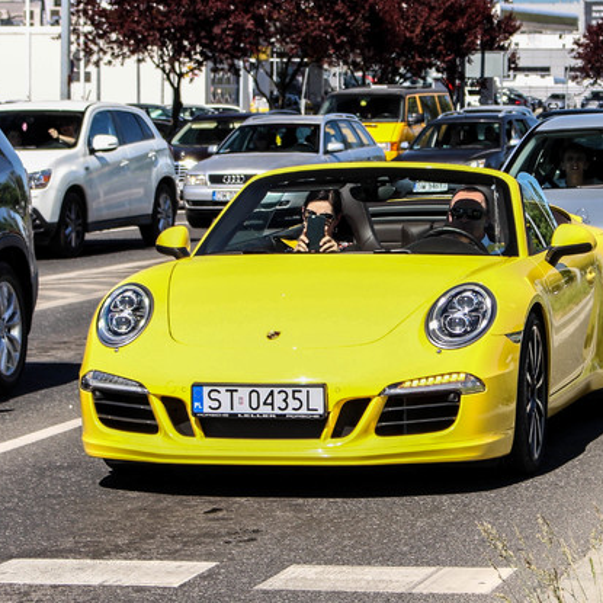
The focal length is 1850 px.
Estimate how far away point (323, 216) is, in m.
8.48
